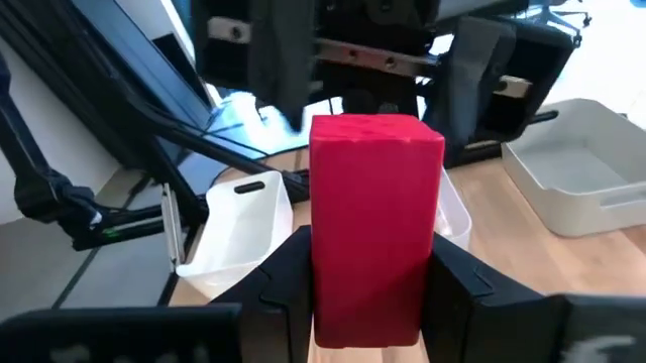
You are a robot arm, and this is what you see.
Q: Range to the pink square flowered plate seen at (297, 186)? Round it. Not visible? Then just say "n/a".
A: n/a
Q: At which pixel can you see a red block, and how far away, in inches? Not visible? Then just say "n/a".
A: (372, 216), 3 in
